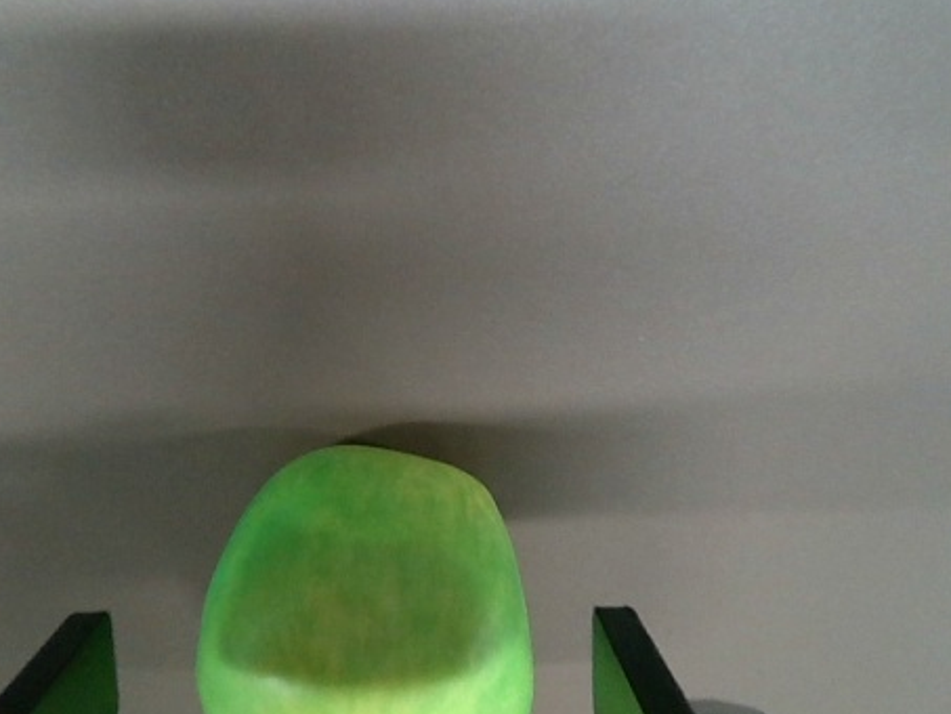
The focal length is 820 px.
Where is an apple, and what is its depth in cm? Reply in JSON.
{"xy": [368, 656], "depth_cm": 15.8}
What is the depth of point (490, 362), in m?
0.200
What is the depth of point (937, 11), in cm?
16.5
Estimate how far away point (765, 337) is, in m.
0.196
